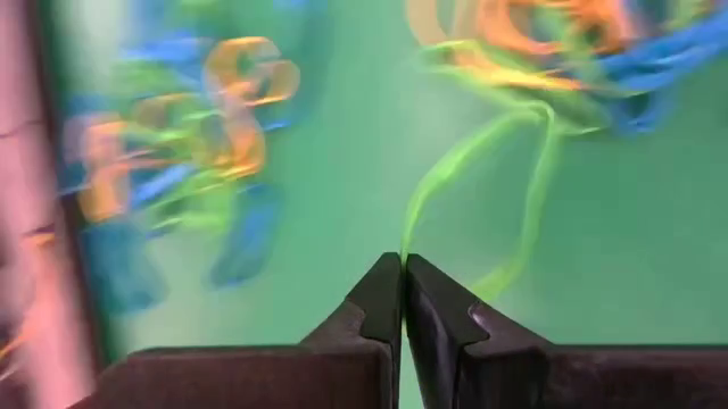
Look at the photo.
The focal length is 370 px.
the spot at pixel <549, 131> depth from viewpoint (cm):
16.0
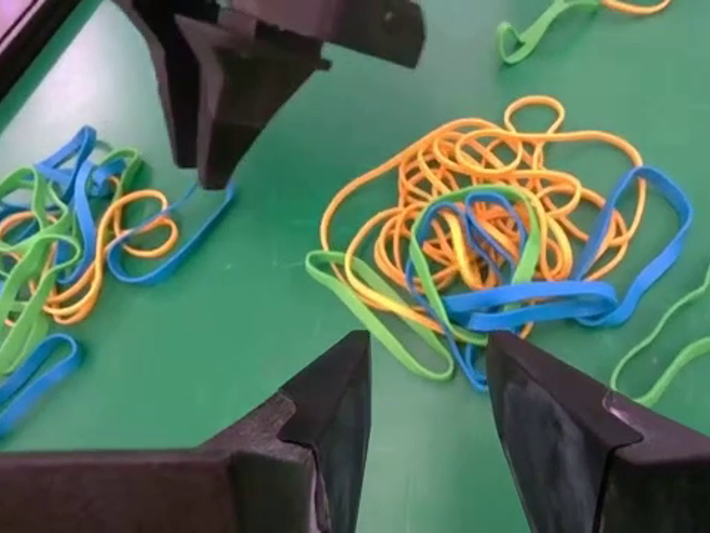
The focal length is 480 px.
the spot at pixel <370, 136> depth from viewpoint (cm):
25.2
